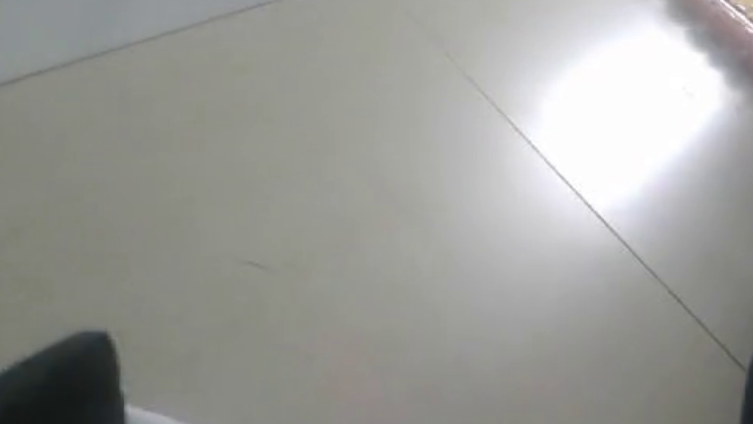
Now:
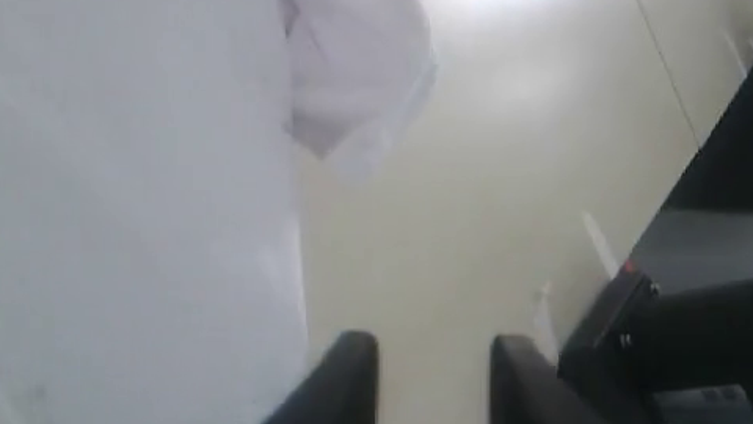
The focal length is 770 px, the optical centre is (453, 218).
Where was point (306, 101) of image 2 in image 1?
out of view
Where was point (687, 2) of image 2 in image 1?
[725, 255]
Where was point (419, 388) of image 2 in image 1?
out of view
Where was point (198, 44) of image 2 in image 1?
out of view
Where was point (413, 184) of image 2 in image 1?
out of view
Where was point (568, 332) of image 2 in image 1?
out of view
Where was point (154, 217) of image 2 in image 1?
out of view
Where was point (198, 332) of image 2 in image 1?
out of view
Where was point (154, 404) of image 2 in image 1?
out of view
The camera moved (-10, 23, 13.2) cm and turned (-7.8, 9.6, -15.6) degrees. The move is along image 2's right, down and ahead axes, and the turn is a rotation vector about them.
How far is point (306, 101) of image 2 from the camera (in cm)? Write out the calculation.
Same point in image 1: out of view, so can't triangulate
Estimated depth ≈ 36.9 cm
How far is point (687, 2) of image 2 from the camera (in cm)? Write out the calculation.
Same point in image 1: (725, 255)
Lens distortion: small
With the camera's turn undone = (725, 255) rotated by (7.8, -9.6, 15.6) degrees = (583, 203)
Disparity in y = 203 - 2 = 201 px
Pixels from centre = 203 - 218 = -15 px
Depth = (focal length · move down - pixels from centre · move ahead) / disparity = (770 · 23 - (-15) · 13.2) / 201 = (17710 - (-198)) / 201 = 17908 / 201 = 89.1 cm
